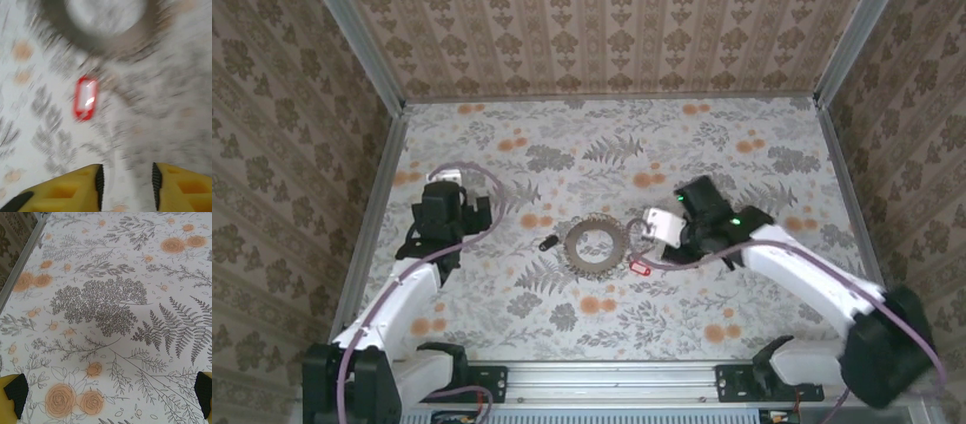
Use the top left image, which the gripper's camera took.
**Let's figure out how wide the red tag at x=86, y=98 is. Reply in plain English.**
From the image, the width of the red tag at x=86, y=98 is estimated at 2.3 centimetres.

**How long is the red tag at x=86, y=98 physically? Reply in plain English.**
The true length of the red tag at x=86, y=98, not its pixel size, is 4.8 centimetres.

